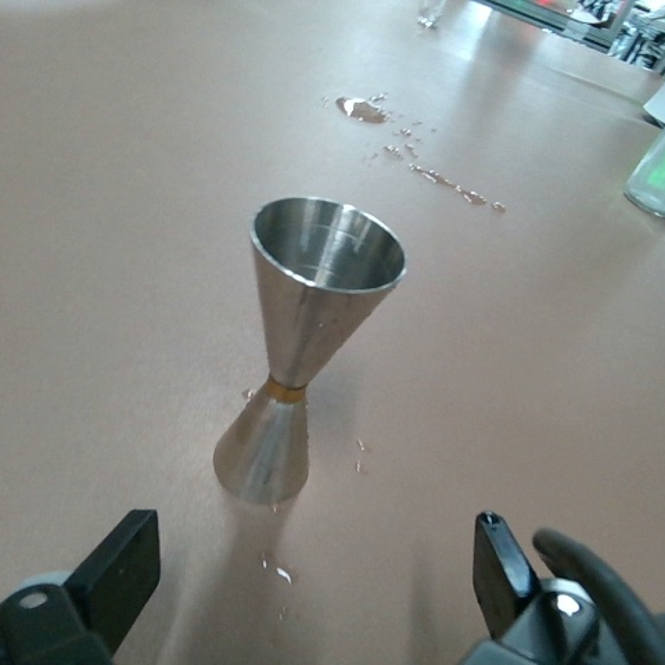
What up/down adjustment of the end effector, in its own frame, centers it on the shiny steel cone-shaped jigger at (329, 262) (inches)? 3in up
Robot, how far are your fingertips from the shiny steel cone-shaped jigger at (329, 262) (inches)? Around 3in
